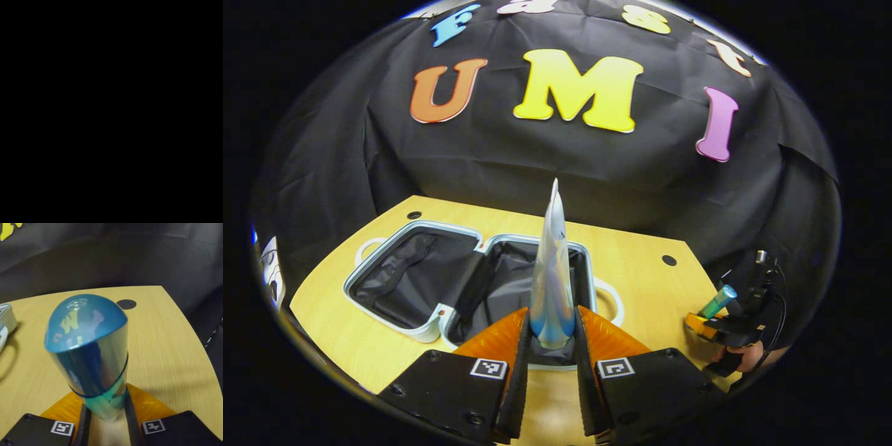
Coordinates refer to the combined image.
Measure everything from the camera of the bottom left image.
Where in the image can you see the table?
[174,349]

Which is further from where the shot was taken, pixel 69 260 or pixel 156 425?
pixel 69 260

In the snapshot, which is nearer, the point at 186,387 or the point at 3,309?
the point at 186,387

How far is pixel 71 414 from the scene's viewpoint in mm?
91

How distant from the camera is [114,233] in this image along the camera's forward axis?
0.46m

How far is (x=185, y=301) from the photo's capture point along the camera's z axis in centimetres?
64.3

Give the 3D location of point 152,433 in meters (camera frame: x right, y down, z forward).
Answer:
(0.025, 0.066, 0.066)

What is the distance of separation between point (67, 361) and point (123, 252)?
0.61 m

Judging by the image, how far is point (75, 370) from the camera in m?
0.07

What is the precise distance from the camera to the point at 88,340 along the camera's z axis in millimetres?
57

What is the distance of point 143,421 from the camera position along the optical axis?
0.275 ft

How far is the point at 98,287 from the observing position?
637mm

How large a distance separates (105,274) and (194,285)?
0.41m

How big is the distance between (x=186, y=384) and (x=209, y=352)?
0.73 m

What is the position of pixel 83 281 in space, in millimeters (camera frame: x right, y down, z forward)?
(-125, -270, 623)

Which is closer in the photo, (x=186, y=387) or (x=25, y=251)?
(x=186, y=387)

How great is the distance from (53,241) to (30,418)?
693 millimetres

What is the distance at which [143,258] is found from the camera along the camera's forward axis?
1.731 ft
